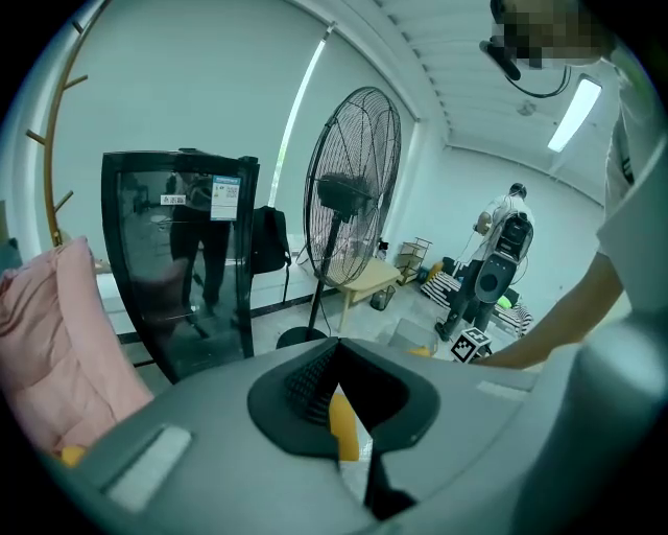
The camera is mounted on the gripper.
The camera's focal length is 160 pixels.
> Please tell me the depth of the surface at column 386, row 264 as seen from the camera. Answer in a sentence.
The camera sees the surface at column 386, row 264 at a depth of 181.3 centimetres.
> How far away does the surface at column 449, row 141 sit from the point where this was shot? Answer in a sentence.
The depth of the surface at column 449, row 141 is 203.6 centimetres.
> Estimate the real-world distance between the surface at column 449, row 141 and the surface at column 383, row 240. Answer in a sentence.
The distance from the surface at column 449, row 141 to the surface at column 383, row 240 is 232.2 centimetres.
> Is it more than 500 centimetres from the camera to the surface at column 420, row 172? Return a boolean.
False
